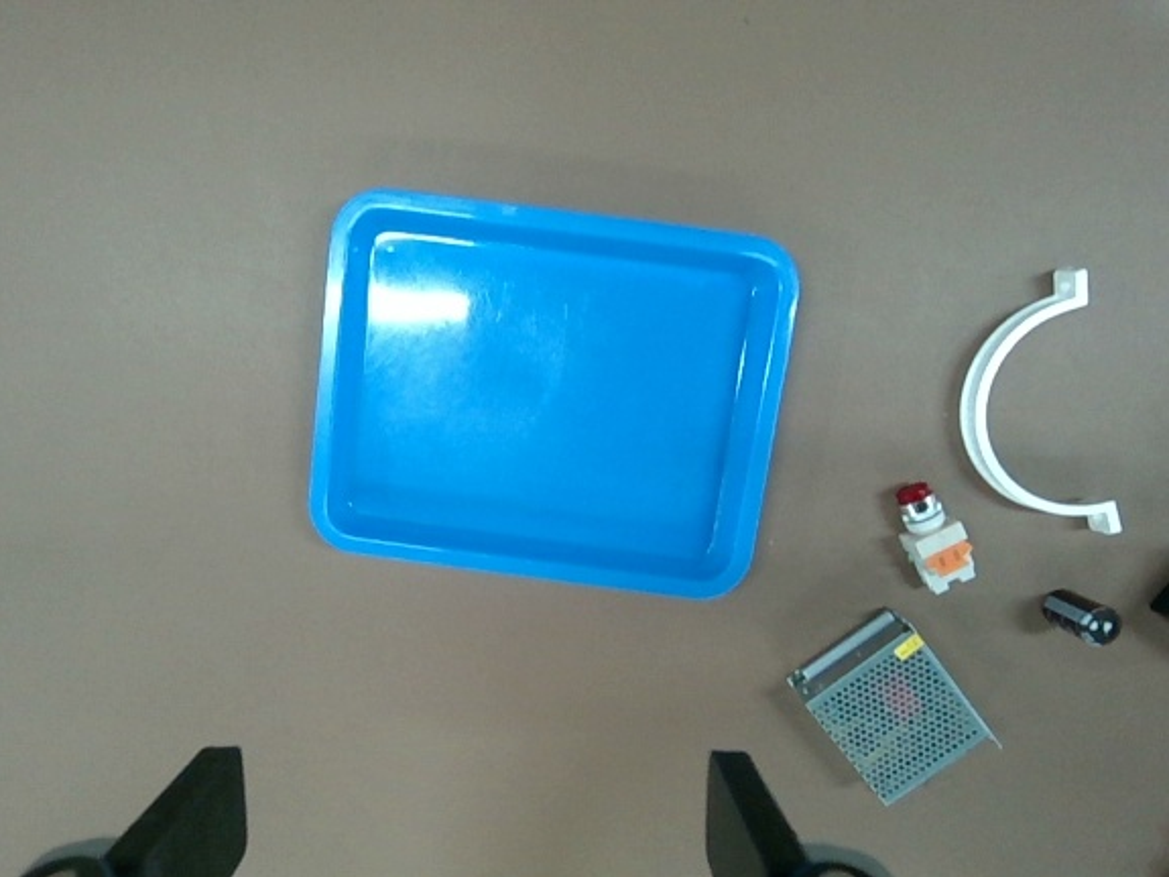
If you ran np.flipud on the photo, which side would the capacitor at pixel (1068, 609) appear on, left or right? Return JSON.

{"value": "right"}

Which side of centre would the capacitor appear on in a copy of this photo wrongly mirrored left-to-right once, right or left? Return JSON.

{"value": "left"}

